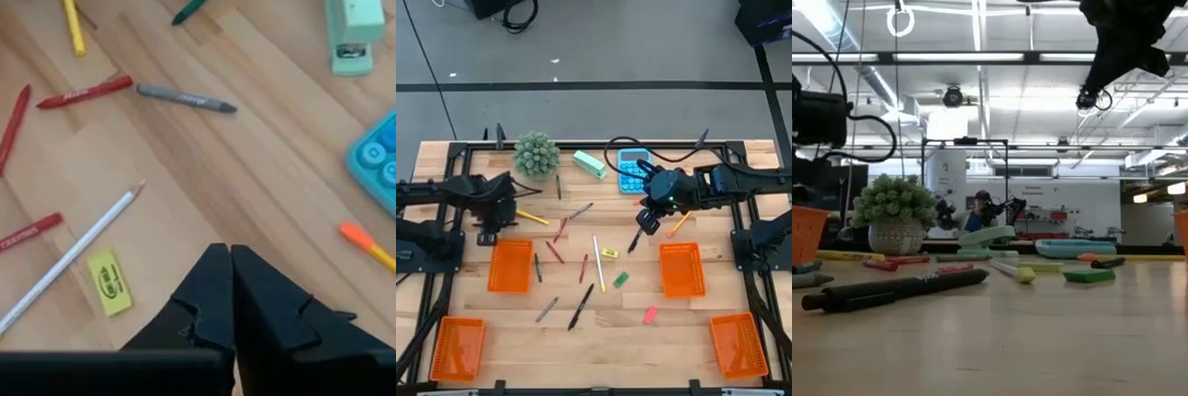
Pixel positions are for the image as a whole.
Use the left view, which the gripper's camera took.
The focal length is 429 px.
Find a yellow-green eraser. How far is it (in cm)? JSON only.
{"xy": [110, 281], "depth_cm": 32.3}
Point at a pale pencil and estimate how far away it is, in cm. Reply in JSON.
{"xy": [57, 271], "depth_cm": 33.0}
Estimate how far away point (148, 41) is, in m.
0.390
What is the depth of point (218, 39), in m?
0.382
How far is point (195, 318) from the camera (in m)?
0.067
